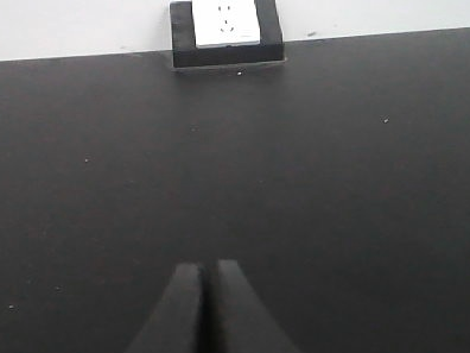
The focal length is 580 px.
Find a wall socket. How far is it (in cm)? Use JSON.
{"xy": [227, 17], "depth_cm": 77.6}
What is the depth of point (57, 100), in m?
0.676
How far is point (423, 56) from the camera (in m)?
0.746
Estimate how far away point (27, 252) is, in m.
0.406
